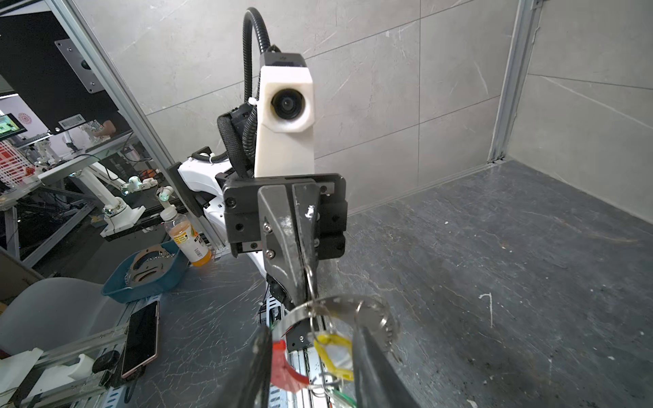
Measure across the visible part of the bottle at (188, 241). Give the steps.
Actual span ≈ 20.0 cm
Opposite edges: (165, 208), (204, 264)
Span in the image = √((204 - 165)² + (264 - 208)²) = 68 px
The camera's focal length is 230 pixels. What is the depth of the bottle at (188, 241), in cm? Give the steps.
Distance = focal length · actual span / span in the image = 230 · 20.0 / 68 = 67.6 cm
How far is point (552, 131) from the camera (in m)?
0.63
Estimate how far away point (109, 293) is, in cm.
66.1
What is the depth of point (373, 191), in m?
0.81
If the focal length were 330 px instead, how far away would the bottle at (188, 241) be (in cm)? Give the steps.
Distance = focal length · actual span / span in the image = 330 · 20.0 / 68 = 97.1 cm
